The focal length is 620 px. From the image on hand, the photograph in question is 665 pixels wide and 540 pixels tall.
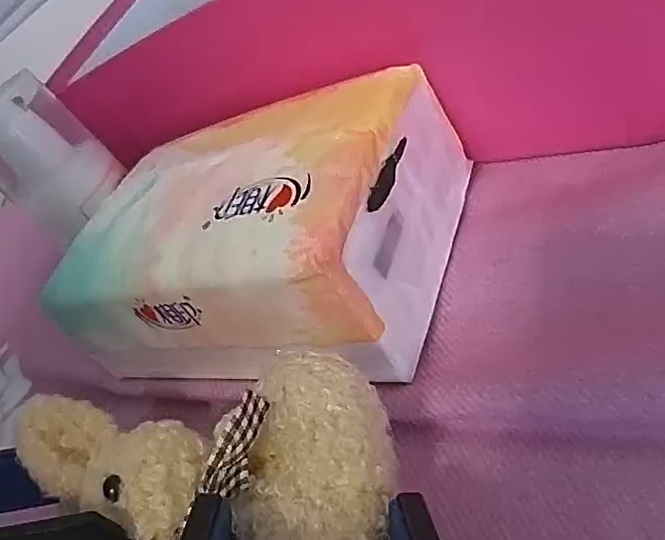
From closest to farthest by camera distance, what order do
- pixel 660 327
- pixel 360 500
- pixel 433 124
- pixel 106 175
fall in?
pixel 360 500
pixel 660 327
pixel 433 124
pixel 106 175

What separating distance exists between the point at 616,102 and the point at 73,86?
0.674ft

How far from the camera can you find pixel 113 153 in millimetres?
261

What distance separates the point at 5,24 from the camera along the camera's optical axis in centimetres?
55.2

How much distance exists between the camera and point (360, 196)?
148 millimetres

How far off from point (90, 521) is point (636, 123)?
0.605ft

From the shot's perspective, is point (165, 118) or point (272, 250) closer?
point (272, 250)

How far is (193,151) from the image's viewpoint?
0.661ft

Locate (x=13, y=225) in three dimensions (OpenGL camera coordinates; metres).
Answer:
(-0.278, 0.046, -0.493)

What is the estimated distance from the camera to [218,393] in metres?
0.193

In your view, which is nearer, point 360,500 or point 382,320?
point 360,500

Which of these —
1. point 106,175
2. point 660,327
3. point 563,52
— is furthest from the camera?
point 106,175

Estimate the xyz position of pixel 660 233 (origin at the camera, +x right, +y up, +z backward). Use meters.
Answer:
(0.088, 0.012, -0.150)

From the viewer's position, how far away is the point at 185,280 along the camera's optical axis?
0.156 m

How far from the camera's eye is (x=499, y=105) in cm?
18.5

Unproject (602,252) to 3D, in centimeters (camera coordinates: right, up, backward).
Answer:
(7.3, 0.6, -15.7)

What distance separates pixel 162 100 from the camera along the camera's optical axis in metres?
0.230

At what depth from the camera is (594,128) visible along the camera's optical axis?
0.180 m

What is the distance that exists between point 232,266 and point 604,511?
0.328 ft

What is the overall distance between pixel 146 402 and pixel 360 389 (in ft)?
0.408

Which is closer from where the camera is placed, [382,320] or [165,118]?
[382,320]

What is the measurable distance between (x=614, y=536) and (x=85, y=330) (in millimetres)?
172

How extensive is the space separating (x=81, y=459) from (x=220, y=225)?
0.068 m
